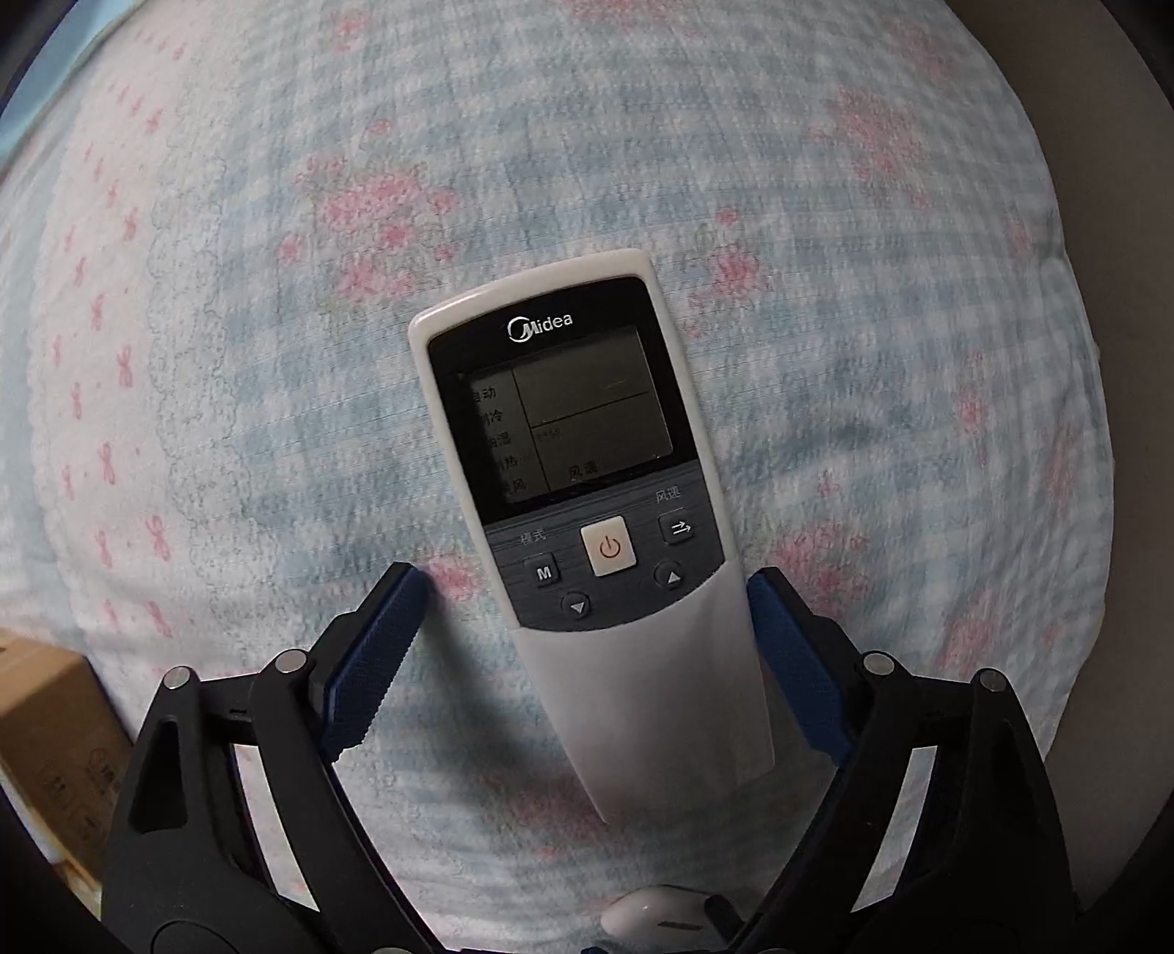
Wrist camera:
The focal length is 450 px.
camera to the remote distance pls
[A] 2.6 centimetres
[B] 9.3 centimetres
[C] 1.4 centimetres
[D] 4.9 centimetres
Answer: B
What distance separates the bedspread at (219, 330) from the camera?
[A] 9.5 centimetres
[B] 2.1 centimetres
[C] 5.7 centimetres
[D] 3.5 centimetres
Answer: A
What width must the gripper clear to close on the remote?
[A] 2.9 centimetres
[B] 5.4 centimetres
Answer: B
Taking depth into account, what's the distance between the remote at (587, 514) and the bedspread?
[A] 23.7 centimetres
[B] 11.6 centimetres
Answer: B
